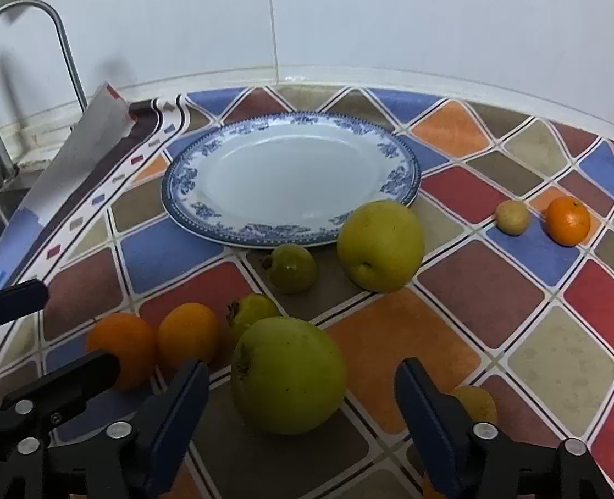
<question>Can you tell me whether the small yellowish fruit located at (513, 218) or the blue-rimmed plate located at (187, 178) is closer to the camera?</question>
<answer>The small yellowish fruit.</answer>
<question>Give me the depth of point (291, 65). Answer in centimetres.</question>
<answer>Approximately 35.7 centimetres.</answer>
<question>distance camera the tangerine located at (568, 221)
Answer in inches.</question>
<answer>Approximately 8.0 inches.</answer>
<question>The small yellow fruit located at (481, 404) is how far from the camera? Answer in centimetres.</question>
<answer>Approximately 12.0 centimetres.</answer>
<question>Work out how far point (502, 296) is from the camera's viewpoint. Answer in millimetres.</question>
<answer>Approximately 186 millimetres.</answer>
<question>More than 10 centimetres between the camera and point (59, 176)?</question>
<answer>Yes.</answer>
